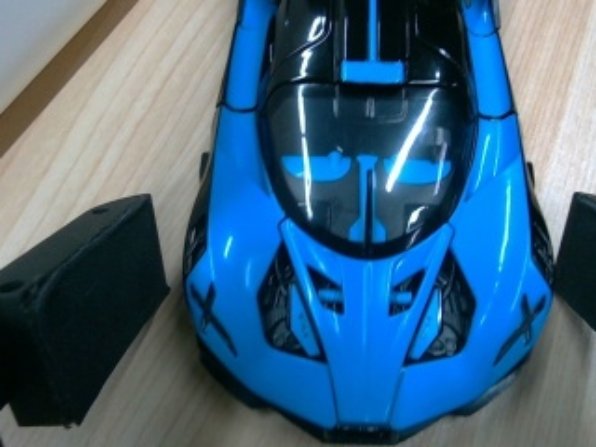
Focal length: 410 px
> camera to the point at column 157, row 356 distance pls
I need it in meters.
0.094 meters
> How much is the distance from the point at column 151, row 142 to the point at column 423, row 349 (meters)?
0.088 meters
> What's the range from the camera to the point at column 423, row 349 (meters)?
0.064 meters
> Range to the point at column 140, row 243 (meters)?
0.078 meters
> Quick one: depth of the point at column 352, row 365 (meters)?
0.064 meters
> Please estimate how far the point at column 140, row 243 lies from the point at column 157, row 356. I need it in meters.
0.031 meters
